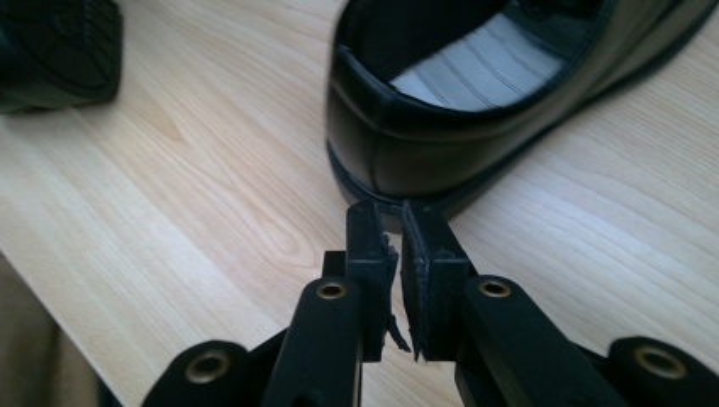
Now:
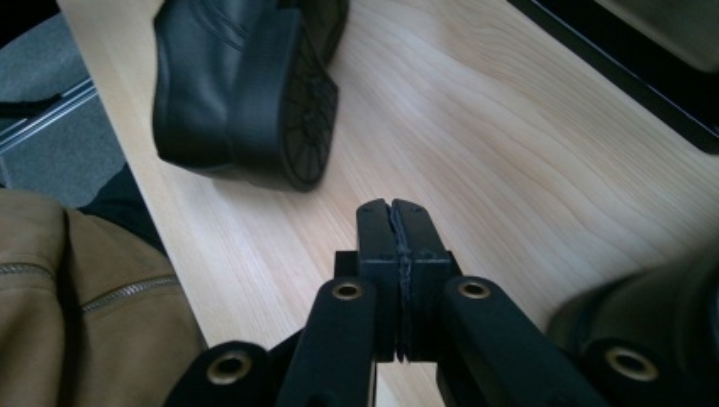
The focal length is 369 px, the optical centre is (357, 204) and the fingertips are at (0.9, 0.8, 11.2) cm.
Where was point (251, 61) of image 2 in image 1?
out of view
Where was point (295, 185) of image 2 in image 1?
[73, 92]
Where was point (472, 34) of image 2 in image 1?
out of view
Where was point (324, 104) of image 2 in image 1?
[91, 13]
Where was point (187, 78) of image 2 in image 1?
out of view
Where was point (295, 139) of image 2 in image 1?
[40, 35]
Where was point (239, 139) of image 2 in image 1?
out of view
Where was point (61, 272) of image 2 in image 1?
out of view
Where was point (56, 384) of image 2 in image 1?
out of view
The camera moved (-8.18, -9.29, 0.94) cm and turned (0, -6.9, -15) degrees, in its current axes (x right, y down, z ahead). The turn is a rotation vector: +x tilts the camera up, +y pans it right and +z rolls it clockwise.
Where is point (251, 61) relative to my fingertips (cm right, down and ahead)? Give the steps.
In image 1: out of view, so can't triangulate
Depth ≈ 19.6 cm
Right of the camera = (x − centre x) × depth ÷ focal length = (251 − 357) × 19.6 ÷ 369 = -5.6 cm
Down from the camera = (y − centre y) × depth ÷ focal length = (61 − 204) × 19.6 ÷ 369 = -7.6 cm
From the fingertips = (right, down, depth) − fingertips = (-5.6, -7.6, 19.6) − (0.9, 0.8, 11.2) = (-6.5, -8.4, 8.4) cm
Is that point where the fingertips would close? no
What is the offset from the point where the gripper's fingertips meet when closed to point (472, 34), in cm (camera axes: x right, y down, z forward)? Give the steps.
In image 1: out of view, so can't triangulate
Depth ≈ 26.7 cm
Right of the camera = (x − centre x) × depth ÷ focal length = (472 − 357) × 26.7 ÷ 369 = 8.3 cm
Down from the camera = (y − centre y) × depth ÷ focal length = (34 − 204) × 26.7 ÷ 369 = -12.3 cm
From the fingertips = (right, down, depth) − fingertips = (8.3, -12.3, 26.7) − (0.9, 0.8, 11.2) = (7.4, -13.1, 15.5) cm
Is that point where the fingertips would close? no
